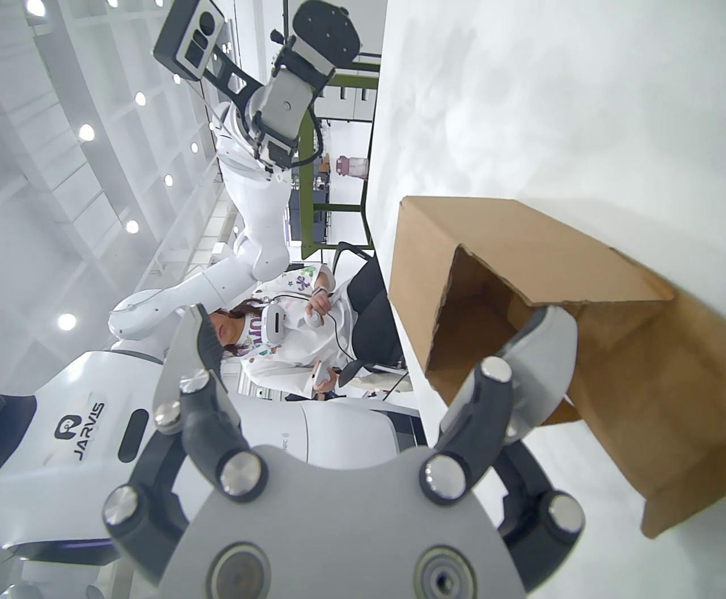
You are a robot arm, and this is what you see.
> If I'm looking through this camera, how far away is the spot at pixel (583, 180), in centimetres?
Roughly 13.3cm from the viewpoint.
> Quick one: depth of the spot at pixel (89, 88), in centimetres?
Its depth is about 358.0cm.
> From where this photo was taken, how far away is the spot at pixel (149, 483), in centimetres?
Roughly 6.3cm.
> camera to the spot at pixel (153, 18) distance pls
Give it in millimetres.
Somewhere near 4408mm.
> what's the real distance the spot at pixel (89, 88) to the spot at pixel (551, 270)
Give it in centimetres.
About 607.5cm apart.
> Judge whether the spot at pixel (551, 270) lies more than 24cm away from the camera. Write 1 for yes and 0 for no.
0
